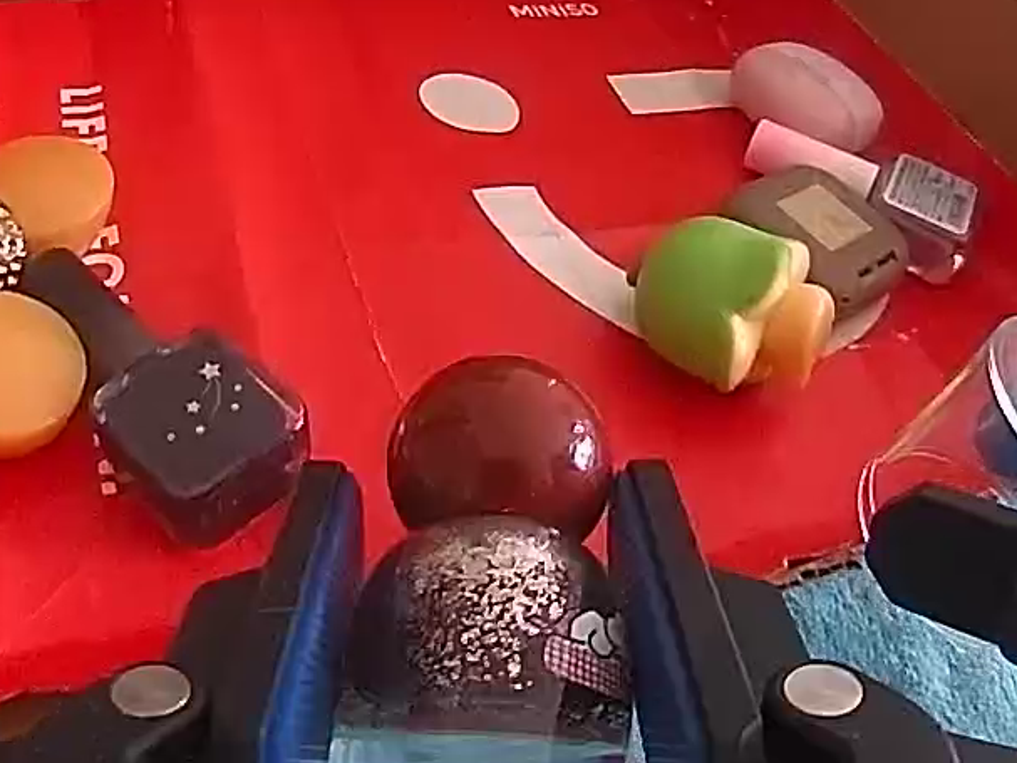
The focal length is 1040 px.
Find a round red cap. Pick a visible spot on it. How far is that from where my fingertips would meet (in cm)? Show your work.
Where the fingertips would meet: at (476, 500), depth ≈ 13.1 cm
Round red cap: at (501, 443), depth ≈ 11.1 cm
Forward = object depth - fingertip depth = 11.1 - 13.1 = -2.0 cm
Right of the fingertips ≈ 0.3 cm
Down from the fingertips ≈ -1.2 cm
Distance = √(forward² + right² + down²) = √((-2.0)² + 0.3² + (-1.2)²) = 2.4 cm
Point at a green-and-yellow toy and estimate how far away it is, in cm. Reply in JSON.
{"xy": [724, 304], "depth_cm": 23.1}
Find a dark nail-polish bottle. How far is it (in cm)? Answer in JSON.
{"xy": [196, 435], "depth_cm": 18.7}
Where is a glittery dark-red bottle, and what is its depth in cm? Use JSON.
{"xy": [490, 678], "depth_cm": 9.0}
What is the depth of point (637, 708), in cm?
9.2
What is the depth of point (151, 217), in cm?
25.5
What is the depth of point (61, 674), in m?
0.160
